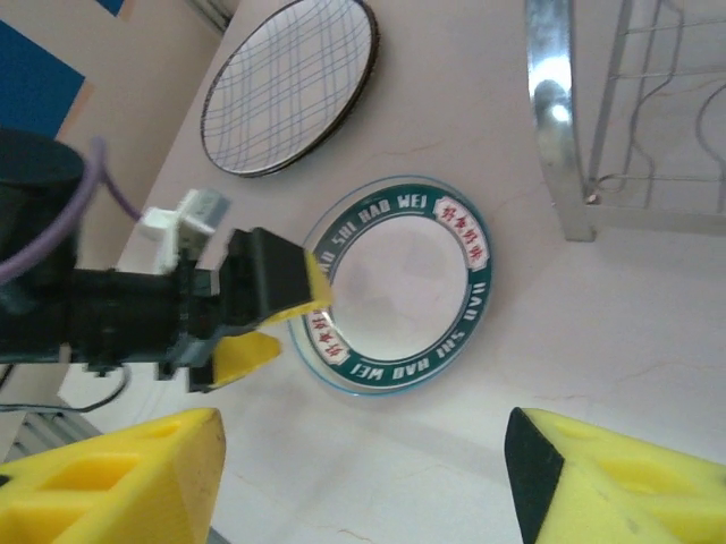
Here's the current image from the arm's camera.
1. how far ahead along the gripper direction is the steel dish rack seen at (656, 164)
A rough figure will do. Don't use digits.
Twenty-five centimetres
2. sideways move needed to align with the steel dish rack seen at (656, 164)? A rough figure will do. Don't use digits.
Right twenty-one centimetres
